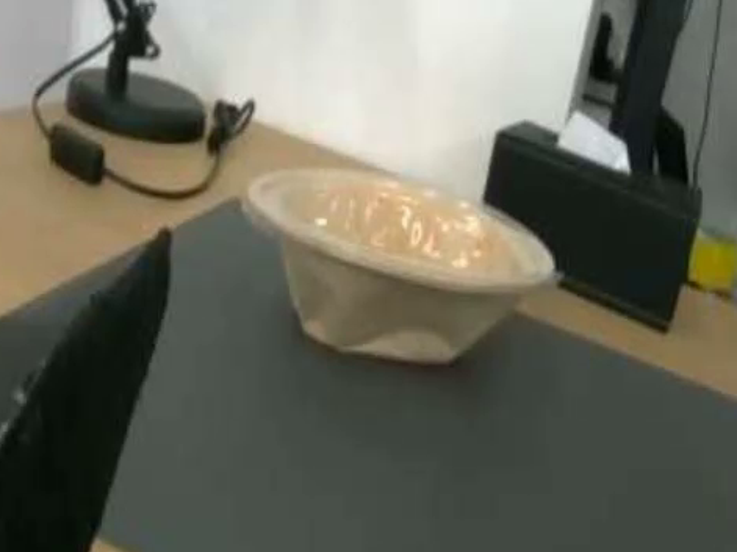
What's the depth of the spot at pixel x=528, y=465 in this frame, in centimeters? 45.9 centimeters
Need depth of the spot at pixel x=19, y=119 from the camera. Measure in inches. 29.5 inches
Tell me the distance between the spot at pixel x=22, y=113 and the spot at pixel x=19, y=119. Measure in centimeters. 2.1 centimeters
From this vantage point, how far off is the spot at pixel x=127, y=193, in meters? 0.662 meters
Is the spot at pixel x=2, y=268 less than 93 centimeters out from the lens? yep
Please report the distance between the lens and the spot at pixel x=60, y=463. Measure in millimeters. 98 millimeters
